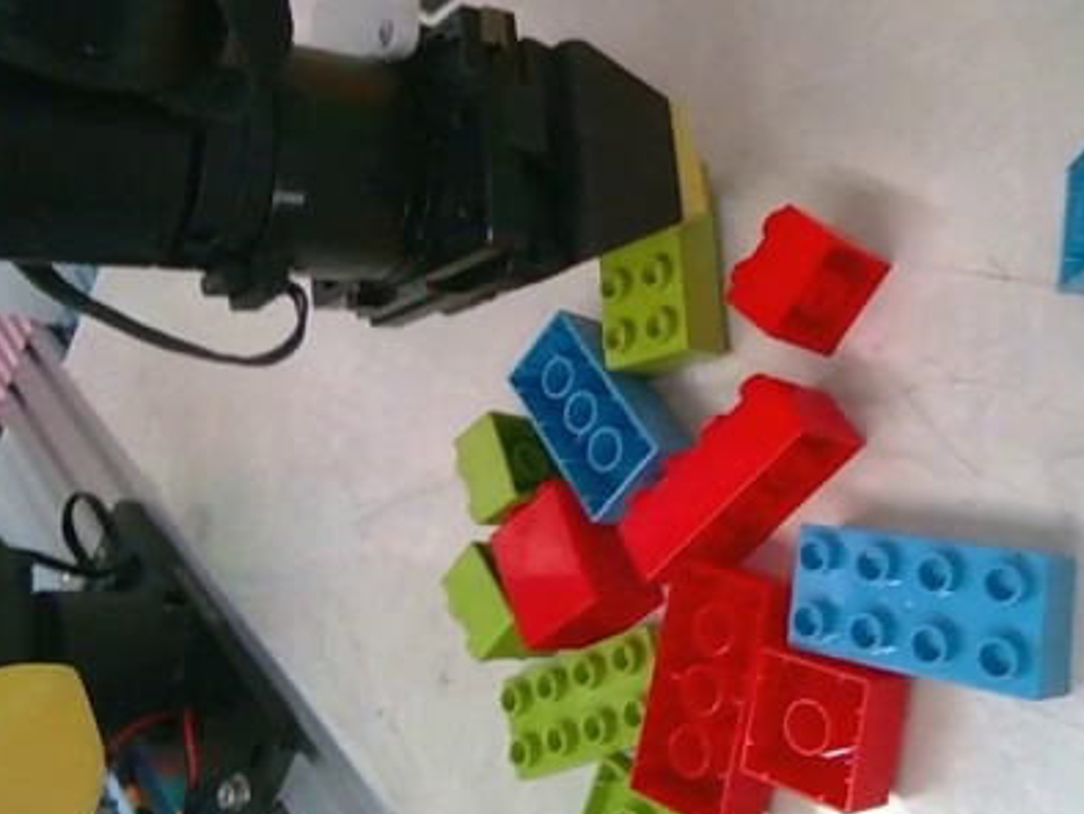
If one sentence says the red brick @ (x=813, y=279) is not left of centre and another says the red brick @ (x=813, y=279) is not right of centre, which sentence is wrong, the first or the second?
The second
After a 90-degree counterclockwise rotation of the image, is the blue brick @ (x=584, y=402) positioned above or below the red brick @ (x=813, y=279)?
Below
